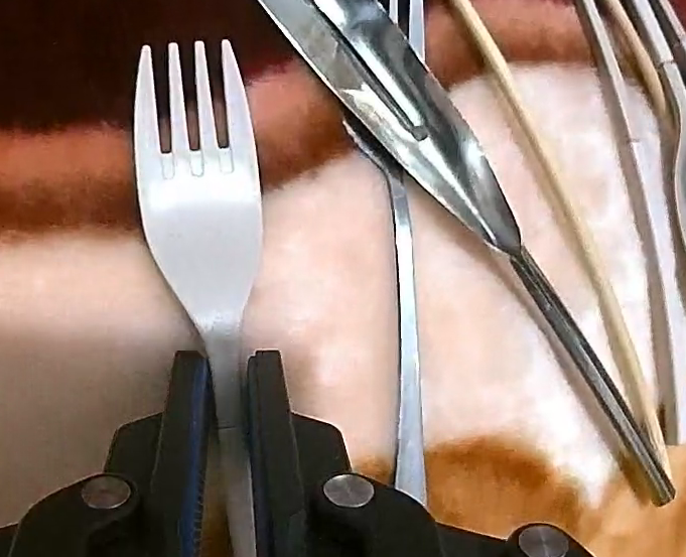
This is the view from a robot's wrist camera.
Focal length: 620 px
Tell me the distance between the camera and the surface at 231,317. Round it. 12 centimetres.
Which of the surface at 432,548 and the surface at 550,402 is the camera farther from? The surface at 550,402.
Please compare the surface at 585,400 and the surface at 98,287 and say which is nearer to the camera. The surface at 98,287.
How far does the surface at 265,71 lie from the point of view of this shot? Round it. 13 centimetres.
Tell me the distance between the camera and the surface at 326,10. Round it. 14 centimetres.
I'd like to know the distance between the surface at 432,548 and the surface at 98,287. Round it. 8 centimetres.
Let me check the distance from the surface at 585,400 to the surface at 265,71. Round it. 12 centimetres.
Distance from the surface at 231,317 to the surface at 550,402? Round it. 8 centimetres.
